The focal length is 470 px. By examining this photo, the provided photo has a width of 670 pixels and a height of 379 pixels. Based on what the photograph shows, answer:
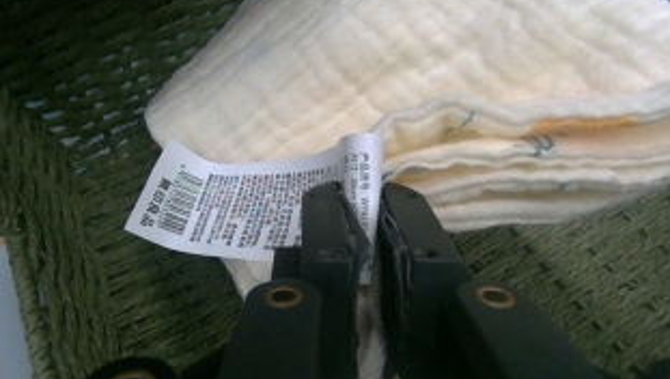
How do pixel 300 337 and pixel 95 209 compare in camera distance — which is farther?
pixel 95 209

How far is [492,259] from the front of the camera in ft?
0.726

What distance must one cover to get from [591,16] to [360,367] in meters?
0.113

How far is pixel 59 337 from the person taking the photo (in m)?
0.160

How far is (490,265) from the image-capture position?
22.0cm

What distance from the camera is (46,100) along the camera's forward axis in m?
0.229

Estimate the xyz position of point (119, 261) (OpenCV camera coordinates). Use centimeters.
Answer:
(-10.8, 3.6, 23.0)

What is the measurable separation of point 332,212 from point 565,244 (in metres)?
0.169

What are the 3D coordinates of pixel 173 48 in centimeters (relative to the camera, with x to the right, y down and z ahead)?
(-8.6, -7.5, 24.6)

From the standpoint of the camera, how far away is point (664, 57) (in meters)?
0.109

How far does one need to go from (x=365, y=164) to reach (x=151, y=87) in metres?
0.198

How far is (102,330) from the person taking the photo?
7.64 inches

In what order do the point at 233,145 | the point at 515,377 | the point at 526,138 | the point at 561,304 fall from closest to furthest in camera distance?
the point at 515,377
the point at 526,138
the point at 233,145
the point at 561,304

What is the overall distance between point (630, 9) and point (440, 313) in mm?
101

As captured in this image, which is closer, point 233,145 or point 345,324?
point 345,324

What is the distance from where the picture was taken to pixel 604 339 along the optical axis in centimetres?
20.0

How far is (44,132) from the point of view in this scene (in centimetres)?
23.3

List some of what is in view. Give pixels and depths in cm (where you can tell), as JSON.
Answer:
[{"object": "cloth", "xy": [464, 74]}, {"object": "white printed care label", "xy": [233, 201], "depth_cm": 15.2}]
